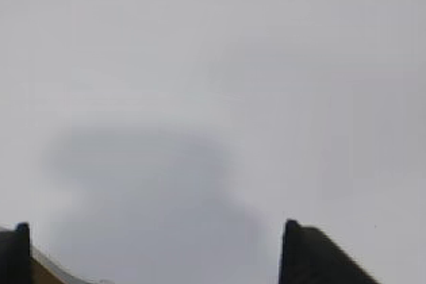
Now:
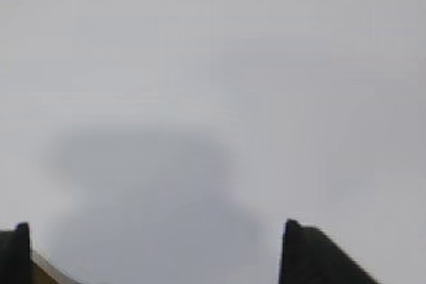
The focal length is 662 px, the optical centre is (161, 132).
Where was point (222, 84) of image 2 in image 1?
[222, 82]
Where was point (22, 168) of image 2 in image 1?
[22, 165]
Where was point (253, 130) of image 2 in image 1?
[253, 128]
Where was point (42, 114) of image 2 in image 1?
[42, 112]
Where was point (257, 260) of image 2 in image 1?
[257, 258]
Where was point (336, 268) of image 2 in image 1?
on the gripper
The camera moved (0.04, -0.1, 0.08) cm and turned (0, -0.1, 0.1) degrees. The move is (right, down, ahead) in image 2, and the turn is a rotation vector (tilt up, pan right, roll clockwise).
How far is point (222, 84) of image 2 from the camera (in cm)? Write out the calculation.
Same point in image 1: (222, 82)
Lens distortion: small
Corrected for the turn = (222, 82) rotated by (0, 0.1, -0.1) degrees = (223, 82)
Disparity in y = 82 − 84 = -2 px, too small to triangulate
Depth ≈ 41.3 cm
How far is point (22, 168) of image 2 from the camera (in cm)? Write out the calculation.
Same point in image 1: (22, 165)
Lens distortion: small
Corrected for the turn = (22, 165) rotated by (0, 0.1, -0.1) degrees = (23, 165)
Disparity in y = 165 − 168 = -3 px, too small to triangulate
Depth ≈ 36.8 cm
